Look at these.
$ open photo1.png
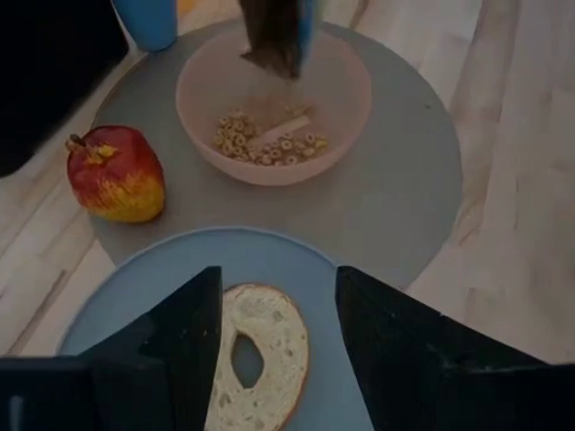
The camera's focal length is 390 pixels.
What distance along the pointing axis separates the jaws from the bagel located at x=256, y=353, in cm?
15.0 centimetres.
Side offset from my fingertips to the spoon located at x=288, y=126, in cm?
Right 2.9 centimetres.
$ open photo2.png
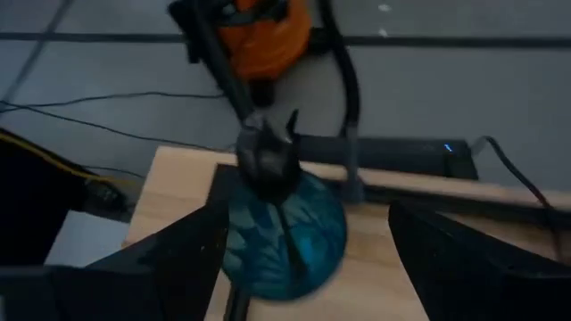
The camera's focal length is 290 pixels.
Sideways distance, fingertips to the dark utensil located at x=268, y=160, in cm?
Left 2.2 centimetres.
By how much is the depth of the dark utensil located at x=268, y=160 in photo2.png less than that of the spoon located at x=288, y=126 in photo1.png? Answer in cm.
22.2 centimetres.
